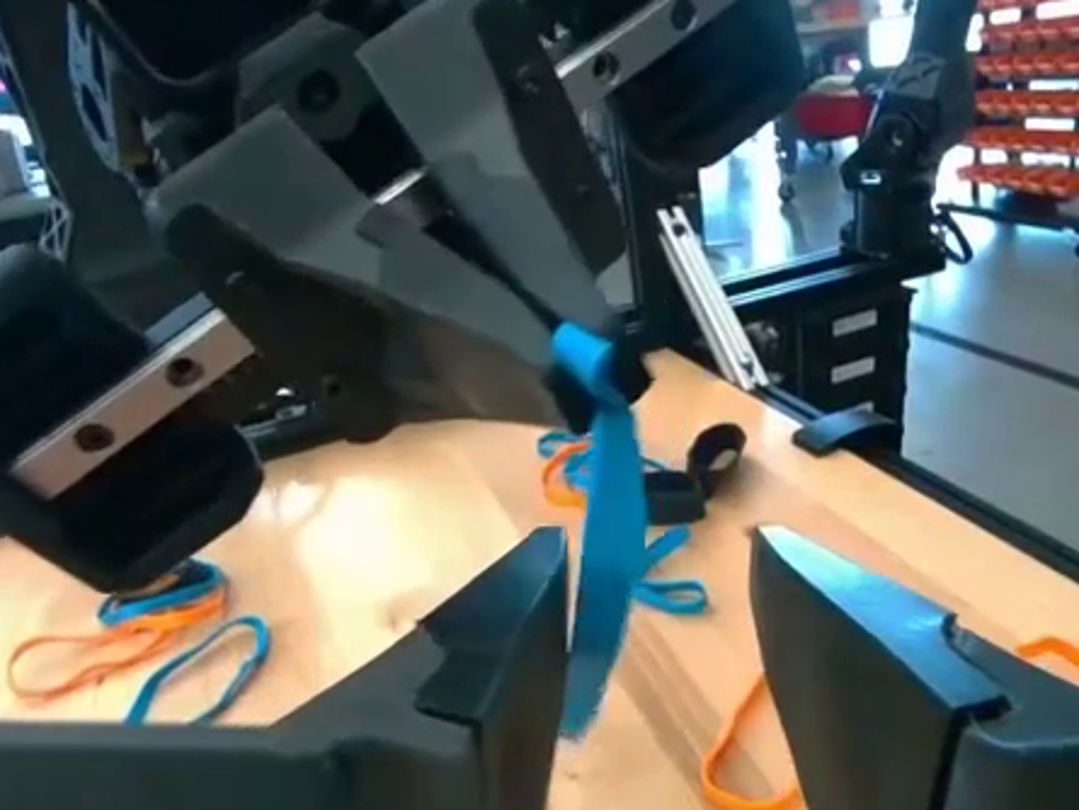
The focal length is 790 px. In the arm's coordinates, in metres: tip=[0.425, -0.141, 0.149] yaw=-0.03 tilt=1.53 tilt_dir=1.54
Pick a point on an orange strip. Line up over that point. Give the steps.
Orange strip: at (762, 808)
Where the gripper would land: (666, 574)
Offset right in the picture ≈ 0.020 m
Offset up in the picture ≈ 0.085 m (measured parallel to the ground, though from here the point appears below the landing spot)
Picture right, in the arm's axes = (cos(yaw), sin(yaw)) = (cos(-0.03), sin(-0.03)) = (1.000, -0.030)
Picture up, in the arm's axes = (-sin(yaw), cos(yaw)) = (0.030, 1.000)
Move = offset right × picture right + offset up × picture up = 0.020 × (1.000, -0.030) + 0.085 × (0.030, 1.000) = (0.023, 0.084) m
Target = tip + move = (0.425, -0.141) + (0.023, 0.084) = (0.448, -0.057) m
Length of the move = √(0.023² + 0.084²) = 0.087 m
Lined up already (within 0.02 m)? 0.087 ≥ 0.02, so no
